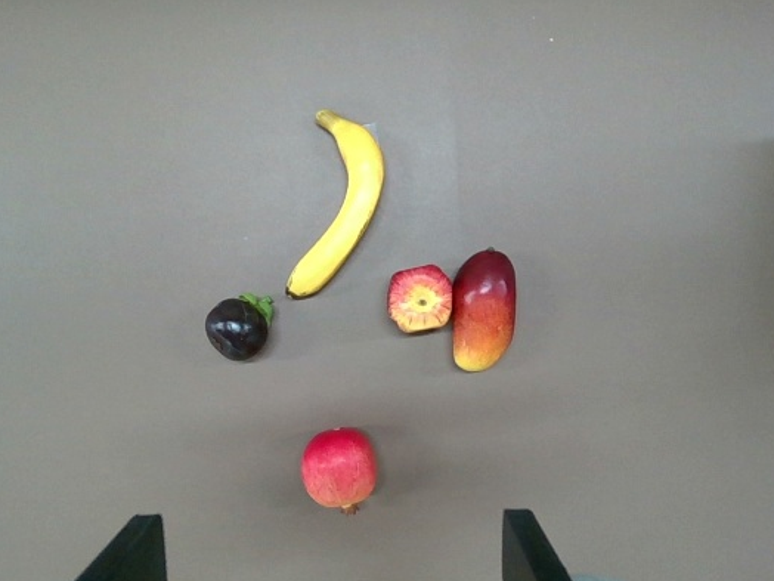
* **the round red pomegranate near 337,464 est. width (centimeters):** 7.3
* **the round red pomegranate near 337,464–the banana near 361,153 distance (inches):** 12.0
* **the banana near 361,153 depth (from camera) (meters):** 0.561
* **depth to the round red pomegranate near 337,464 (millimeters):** 560
